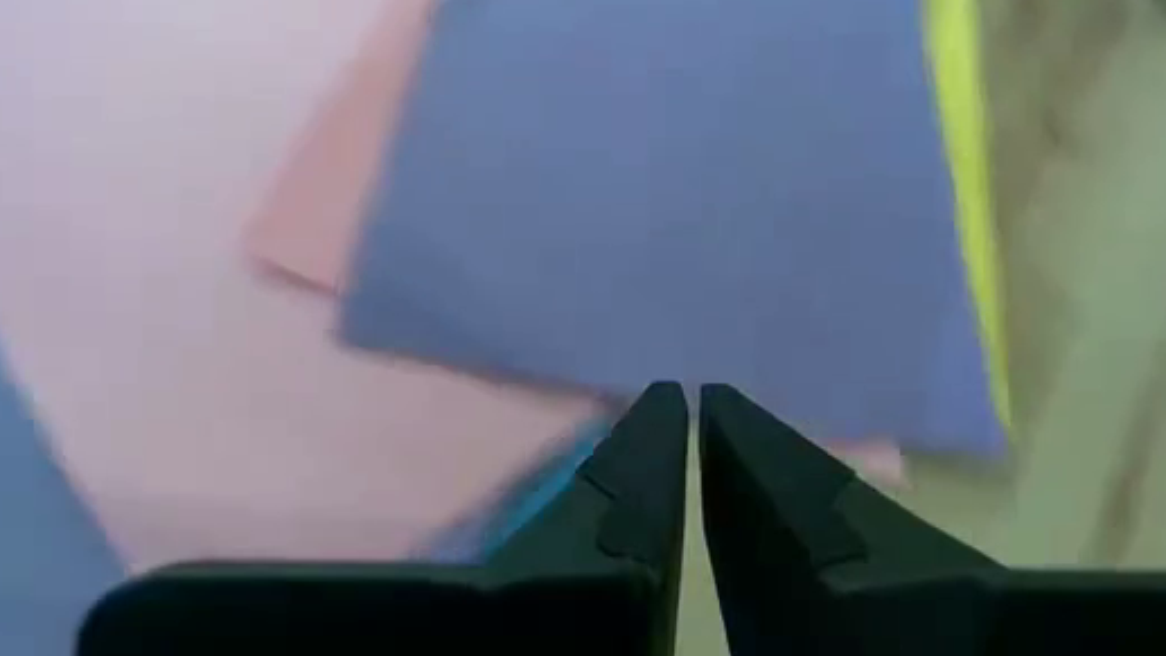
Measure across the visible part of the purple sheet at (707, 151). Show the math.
Physical span: about 23.9 cm
Opposite edges: (407, 110), (950, 185)
Span in pixels = sqrt((950 - 407)^2 + (185 - 110)^2) = 548 px
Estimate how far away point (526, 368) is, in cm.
24.1
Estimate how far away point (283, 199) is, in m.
0.248
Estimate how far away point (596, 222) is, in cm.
27.5
